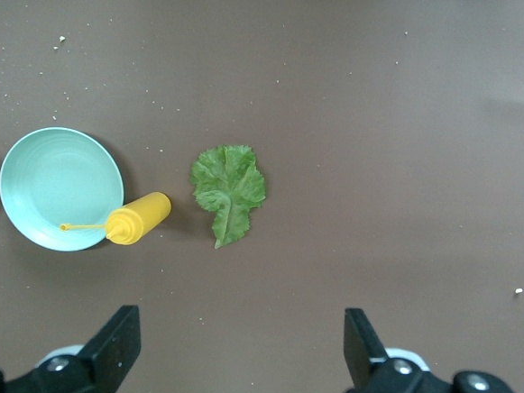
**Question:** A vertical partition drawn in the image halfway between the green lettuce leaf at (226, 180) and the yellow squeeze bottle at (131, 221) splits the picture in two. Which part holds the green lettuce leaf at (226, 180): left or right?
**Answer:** right

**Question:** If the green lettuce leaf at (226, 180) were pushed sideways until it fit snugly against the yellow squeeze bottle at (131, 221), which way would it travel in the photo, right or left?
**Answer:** left

